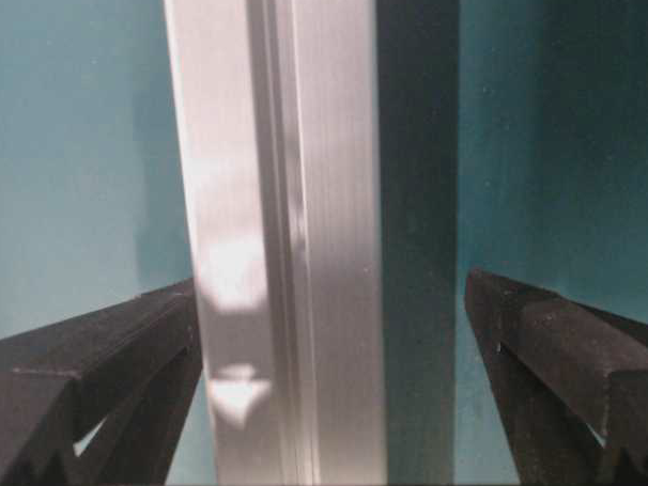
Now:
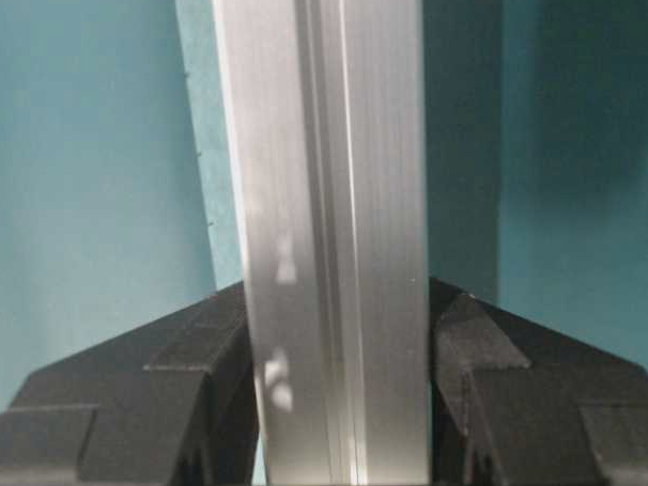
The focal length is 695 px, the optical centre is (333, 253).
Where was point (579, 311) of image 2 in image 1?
hidden
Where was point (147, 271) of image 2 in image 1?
[118, 274]
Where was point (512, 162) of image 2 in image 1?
[533, 161]
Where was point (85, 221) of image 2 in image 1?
[50, 215]
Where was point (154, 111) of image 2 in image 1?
[132, 92]
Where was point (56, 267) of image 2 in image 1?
[16, 267]
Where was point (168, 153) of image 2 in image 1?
[146, 140]
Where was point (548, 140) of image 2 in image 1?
[574, 137]
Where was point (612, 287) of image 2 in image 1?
[640, 305]
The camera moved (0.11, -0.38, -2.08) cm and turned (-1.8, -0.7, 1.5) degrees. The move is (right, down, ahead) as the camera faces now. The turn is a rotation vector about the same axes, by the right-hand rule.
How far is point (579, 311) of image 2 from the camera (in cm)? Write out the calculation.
In image 1: hidden, so can't triangulate
Estimated depth ≈ 19.4 cm
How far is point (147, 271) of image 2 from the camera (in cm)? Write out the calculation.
In image 1: (118, 274)
Lens distortion: small
Without the rotation = (118, 274) rotated by (1.8, 0.7, -1.5) degrees = (128, 258)
Disparity in x = 128 - 147 = -19 px
Pixels from centre = 128 - 333 = -205 px
Depth = (focal length × move right - pixels from centre × move ahead) / disparity = (695 × 0.11 - (-205) × (-2.08)) / (-19) = (76.45 - 426.4) / (-19) = -349.95 / (-19) = 18.4 cm
